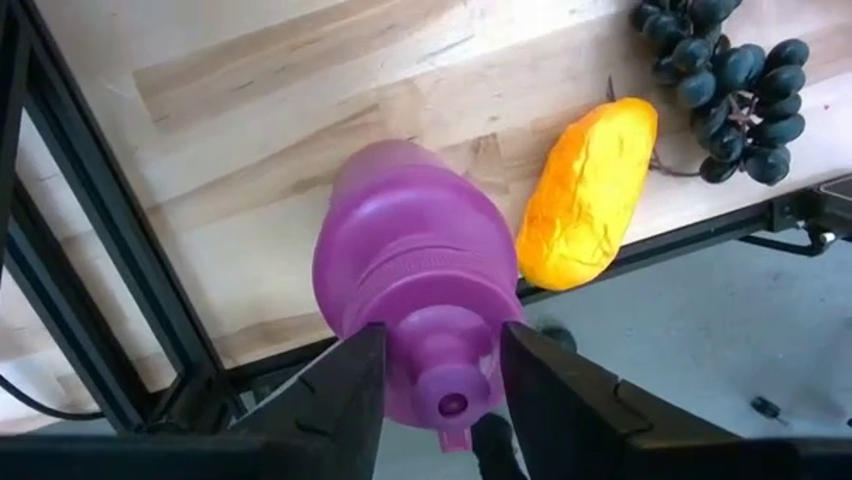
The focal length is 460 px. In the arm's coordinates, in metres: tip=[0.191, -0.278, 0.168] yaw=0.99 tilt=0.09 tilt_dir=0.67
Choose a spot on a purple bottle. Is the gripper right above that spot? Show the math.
Purple bottle: at (415, 260)
Where the gripper would land: (446, 338)
Offset right in the picture ≈ -0.007 m
Offset up in the picture ≈ 0.016 m
Picture right, in the arm's axes = (cos(yaw), sin(yaw)) = (cos(0.99), sin(0.99)) = (0.549, 0.836)
Picture up, in the arm's axes = (-sin(yaw), cos(yaw)) = (-0.836, 0.549)
Move = offset right × picture right + offset up × picture up = -0.007 × (0.549, 0.836) + 0.016 × (-0.836, 0.549) = (-0.017, 0.003) m
New position = tip + move = (0.191, -0.278) + (-0.017, 0.003) = (0.174, -0.275) m
Distance to move = √((-0.017)² + 0.003²) = 0.017 m
Lined up (within 0.02 m)? 0.017 < 0.02, so yes
